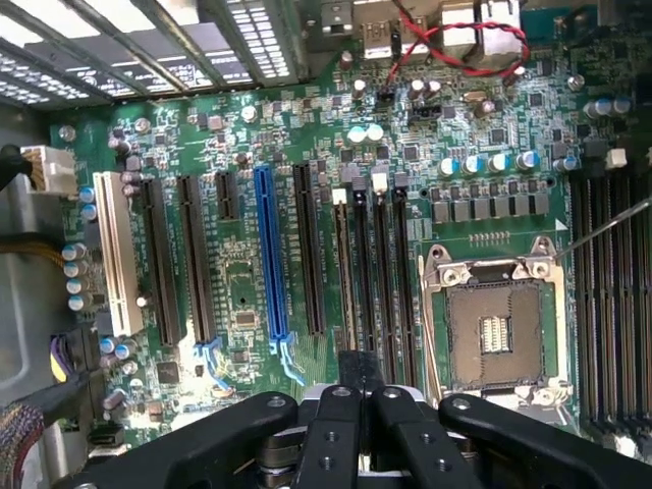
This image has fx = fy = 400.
In this picture, how far from the camera is pixel column 525, row 355, in inches? It's roughly 8.4in from the lens.
Tell me the distance from the viewpoint to pixel column 210, row 300. In inches, please. About 8.5in.
How far from the camera would you say pixel column 340, row 114 is, in inches? Depth: 8.3in.
In this photo, does pixel column 514, row 276 lie less than 20in from the point the shot was taken from? Answer yes or no. yes
Find the distance between pixel column 99, row 321 and the camera. In inches, please. I'd say 8.5in.
